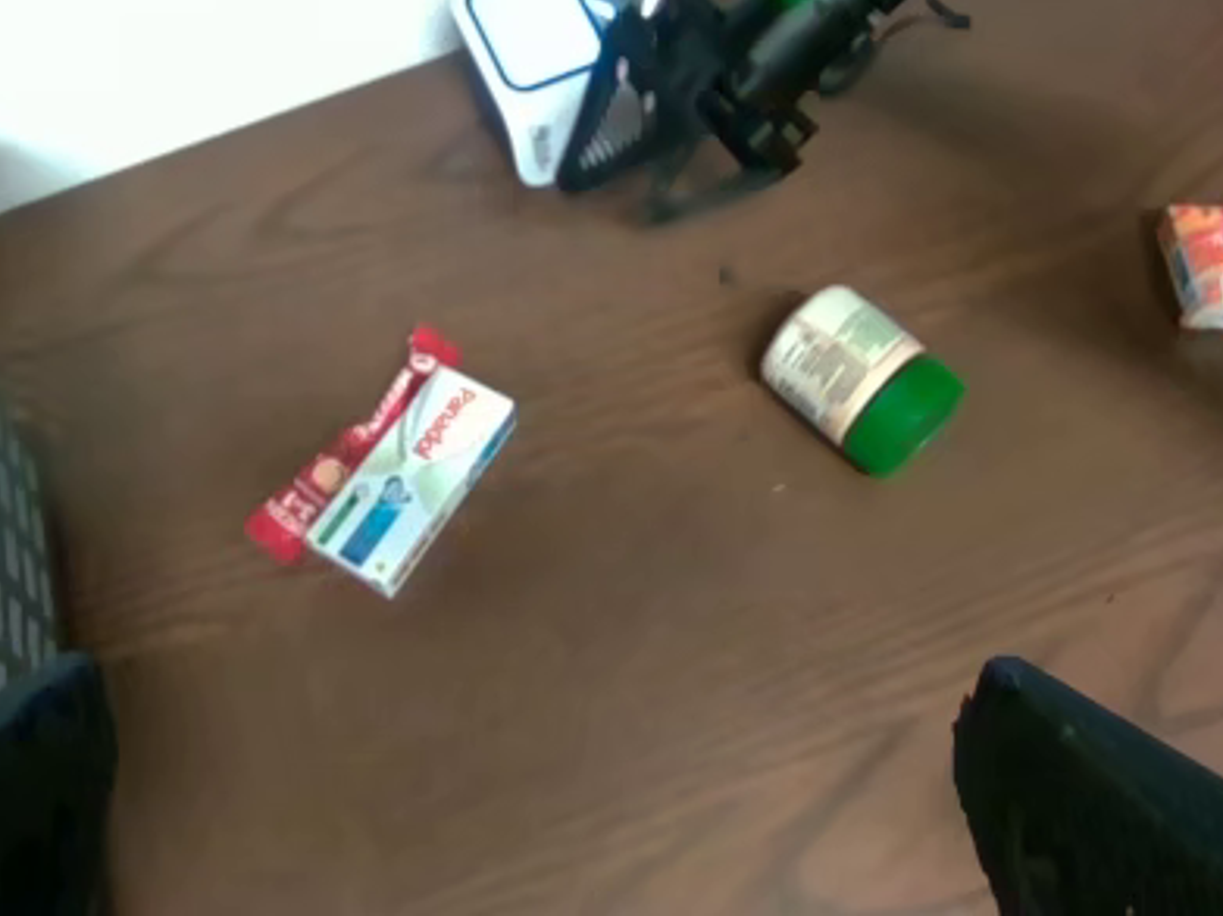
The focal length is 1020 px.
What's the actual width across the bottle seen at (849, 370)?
~90 millimeters
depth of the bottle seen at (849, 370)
~510 millimeters
